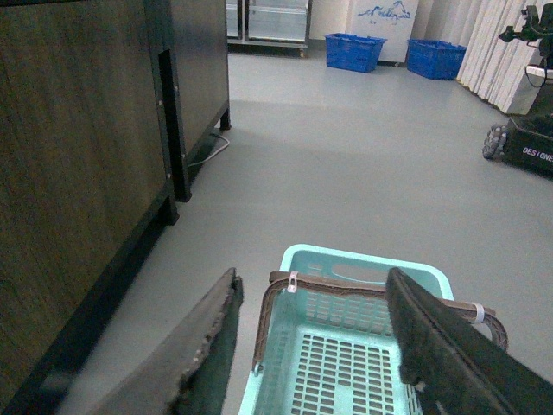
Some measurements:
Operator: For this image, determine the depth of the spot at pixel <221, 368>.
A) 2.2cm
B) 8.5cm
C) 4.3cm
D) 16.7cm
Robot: B
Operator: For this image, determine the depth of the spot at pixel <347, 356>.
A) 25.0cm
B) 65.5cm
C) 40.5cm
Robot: B
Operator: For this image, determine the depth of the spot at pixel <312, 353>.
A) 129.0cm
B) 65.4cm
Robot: B
